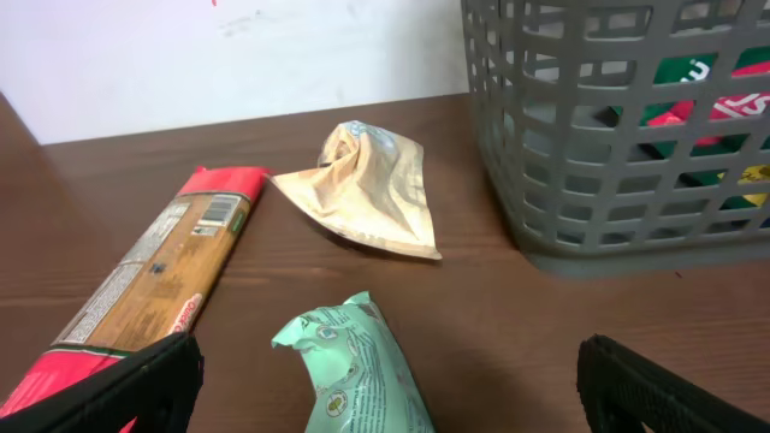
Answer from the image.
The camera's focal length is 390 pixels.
**Question:** Would a 20 centimeters advance of the TCP along its approach vector fall short of the mint green packet?
(A) Yes
(B) No
**Answer:** (B) No

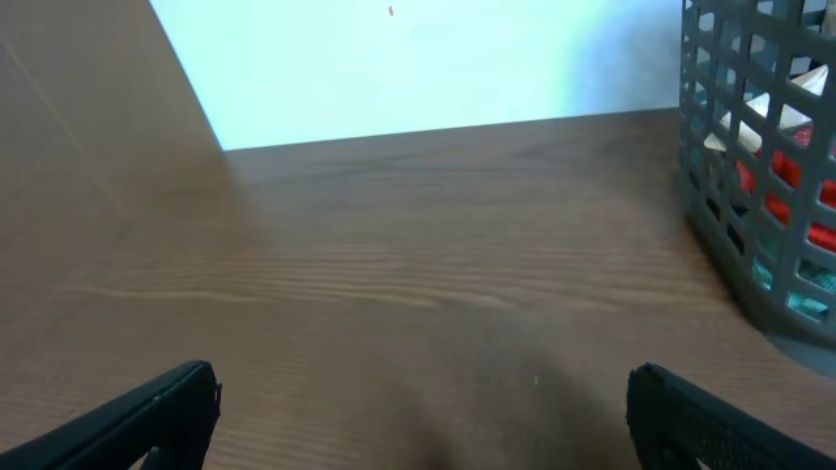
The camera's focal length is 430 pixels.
**Question:** Would a 30 centimeters advance of the TCP along its approach vector fall short of the basket at (755,191)?
(A) Yes
(B) No
**Answer:** (B) No

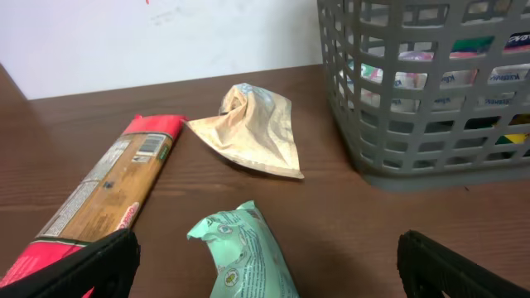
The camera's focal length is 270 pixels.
**Question:** Would a 18 centimeters advance of the TCP along its approach vector fall short of the mint green packet?
(A) Yes
(B) No
**Answer:** (B) No

